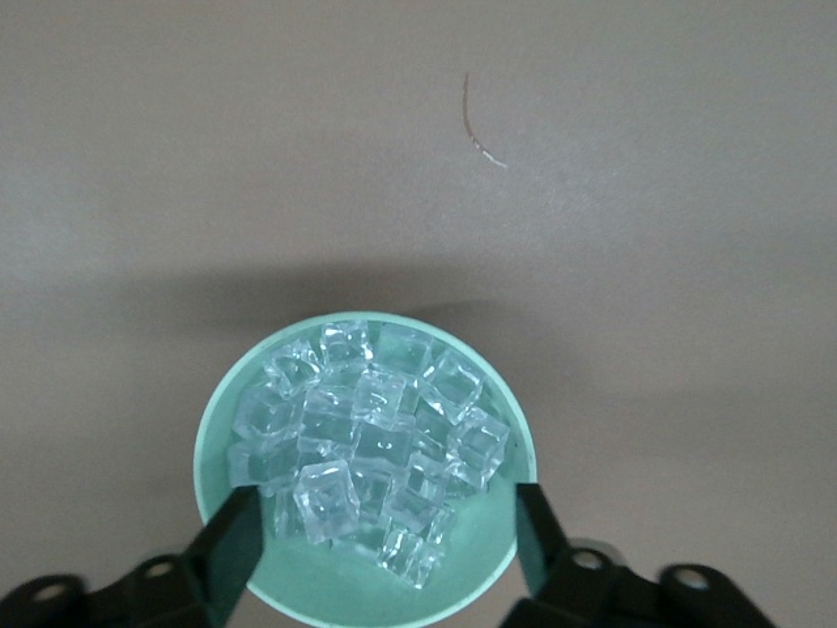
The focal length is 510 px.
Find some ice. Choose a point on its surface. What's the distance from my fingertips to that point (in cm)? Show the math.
Where the fingertips would meet: at (388, 500), depth ~ 16.4 cm
Ice: at (323, 491), depth ~ 21.6 cm
Forward = object depth - fingertip depth = 21.6 - 16.4 = 5.2 cm
Right of the fingertips ~ -3.1 cm
Down from the fingertips ~ 1.5 cm
Straight-line distance = sqrt(forward**2 + right**2 + down**2) = sqrt(5.2**2 + (-3.1)**2 + 1.5**2) = 6.2 cm
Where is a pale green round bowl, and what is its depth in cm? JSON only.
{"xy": [321, 588], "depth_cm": 21.7}
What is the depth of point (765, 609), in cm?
26.0
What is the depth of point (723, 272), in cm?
23.6
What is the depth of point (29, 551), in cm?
26.2
